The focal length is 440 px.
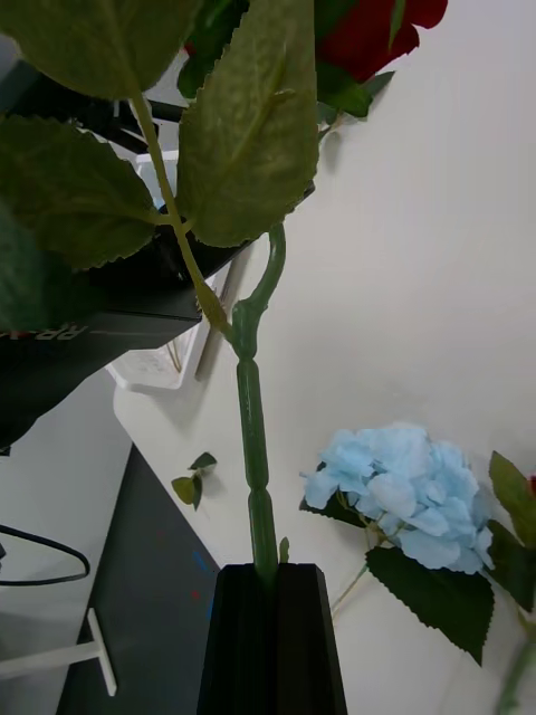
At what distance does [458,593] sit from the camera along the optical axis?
1.004 feet

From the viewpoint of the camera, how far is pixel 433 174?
429 millimetres

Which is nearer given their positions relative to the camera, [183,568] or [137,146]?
[137,146]

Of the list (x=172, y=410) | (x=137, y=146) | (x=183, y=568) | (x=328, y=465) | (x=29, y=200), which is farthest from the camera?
(x=183, y=568)

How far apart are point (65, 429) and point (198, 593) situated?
3.697 feet

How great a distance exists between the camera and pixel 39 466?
2375mm

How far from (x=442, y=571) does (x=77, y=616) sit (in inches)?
131.91

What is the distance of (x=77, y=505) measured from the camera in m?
2.597

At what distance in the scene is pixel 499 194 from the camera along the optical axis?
14.66 inches

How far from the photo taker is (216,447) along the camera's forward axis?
0.663 metres

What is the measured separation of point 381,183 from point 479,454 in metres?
0.303

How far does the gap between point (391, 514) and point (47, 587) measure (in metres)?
3.096

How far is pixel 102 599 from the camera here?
2817 mm

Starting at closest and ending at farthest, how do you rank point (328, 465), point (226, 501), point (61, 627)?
point (328, 465) → point (226, 501) → point (61, 627)

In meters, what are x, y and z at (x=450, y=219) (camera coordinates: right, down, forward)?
(0.175, -0.130, 0.406)

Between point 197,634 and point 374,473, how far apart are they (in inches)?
78.37

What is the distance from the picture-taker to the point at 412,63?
0.473 metres

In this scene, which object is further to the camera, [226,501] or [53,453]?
[53,453]

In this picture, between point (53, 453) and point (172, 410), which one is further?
point (53, 453)

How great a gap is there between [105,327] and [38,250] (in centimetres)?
3.3

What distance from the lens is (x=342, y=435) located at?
39.0cm

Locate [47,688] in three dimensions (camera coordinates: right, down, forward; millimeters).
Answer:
(-1442, 2215, 2915)

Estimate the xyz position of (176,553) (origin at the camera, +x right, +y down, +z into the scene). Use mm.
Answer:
(-426, 973, 2185)
